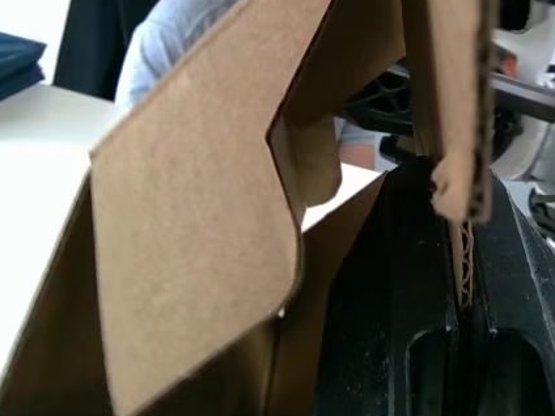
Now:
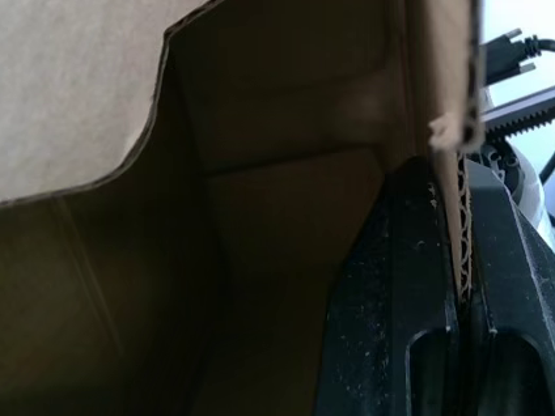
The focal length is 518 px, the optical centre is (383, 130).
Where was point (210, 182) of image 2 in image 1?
hidden
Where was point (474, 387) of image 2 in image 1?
on the gripper
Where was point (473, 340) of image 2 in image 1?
on the gripper
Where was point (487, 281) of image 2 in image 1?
on the gripper
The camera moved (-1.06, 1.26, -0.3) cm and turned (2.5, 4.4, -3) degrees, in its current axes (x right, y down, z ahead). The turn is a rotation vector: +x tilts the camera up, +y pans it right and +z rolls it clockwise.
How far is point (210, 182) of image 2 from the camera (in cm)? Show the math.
Same point in image 1: hidden, so can't triangulate
Depth by eye ≈ 16.4 cm
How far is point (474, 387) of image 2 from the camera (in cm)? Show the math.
Same point in image 1: it moves with the camera, so can't triangulate
Depth by eye ≈ 6.1 cm
